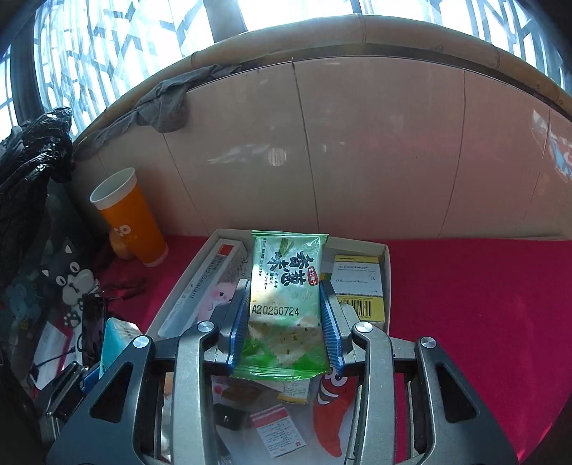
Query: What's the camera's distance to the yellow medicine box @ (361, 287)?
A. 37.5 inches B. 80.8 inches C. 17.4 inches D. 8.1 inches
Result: D
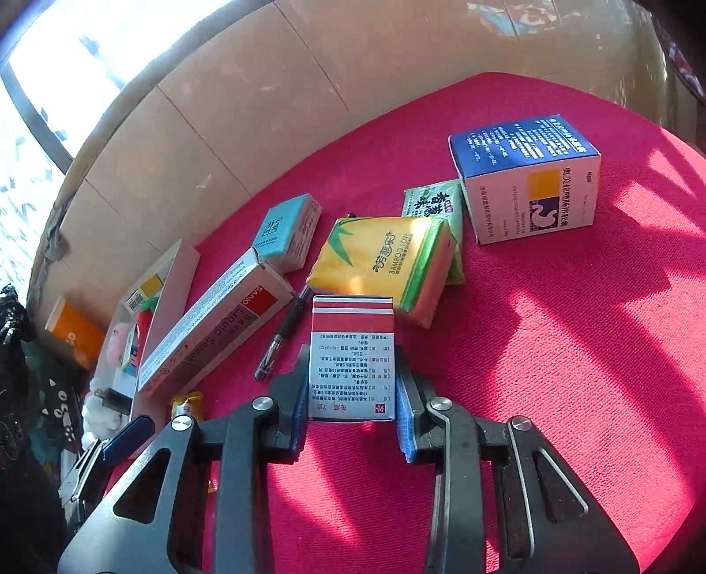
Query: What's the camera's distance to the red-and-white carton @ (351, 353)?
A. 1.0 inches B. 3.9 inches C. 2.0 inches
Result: B
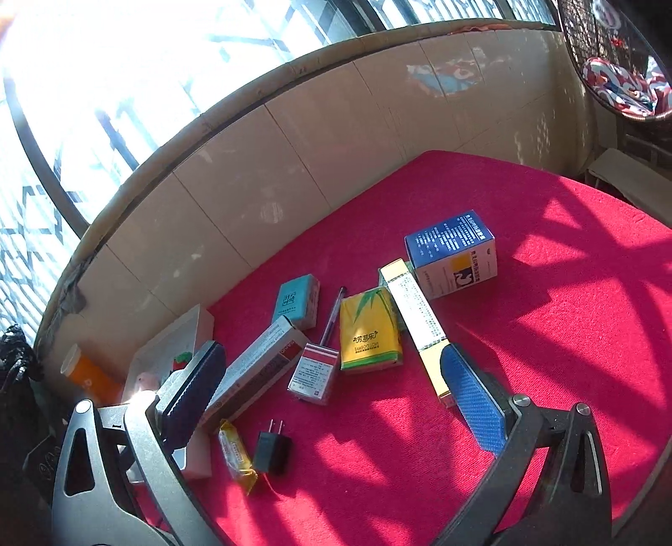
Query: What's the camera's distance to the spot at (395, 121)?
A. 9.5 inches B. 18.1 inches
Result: B
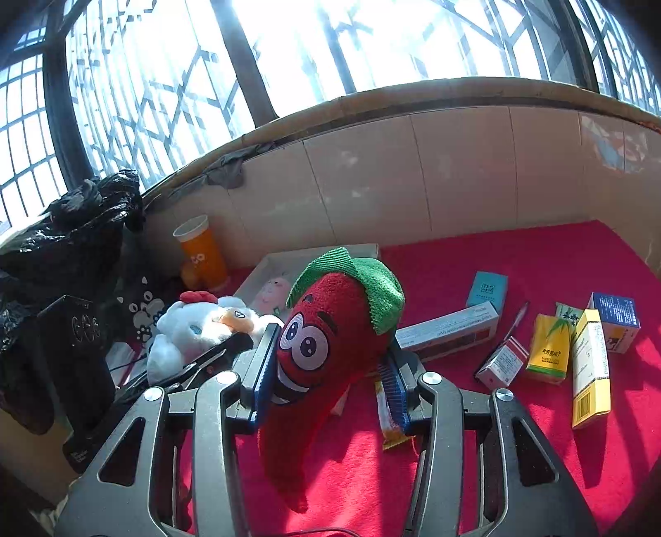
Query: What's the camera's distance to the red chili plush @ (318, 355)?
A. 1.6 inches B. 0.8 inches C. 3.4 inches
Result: C
